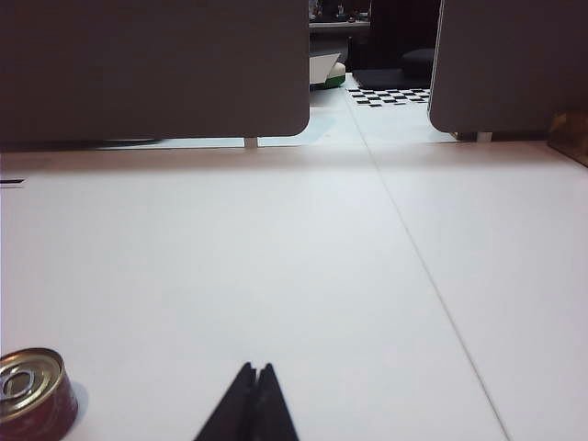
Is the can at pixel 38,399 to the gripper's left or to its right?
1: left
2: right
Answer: 1
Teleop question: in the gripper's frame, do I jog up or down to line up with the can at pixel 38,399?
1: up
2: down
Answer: 2
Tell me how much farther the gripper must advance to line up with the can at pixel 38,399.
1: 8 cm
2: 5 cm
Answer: 1
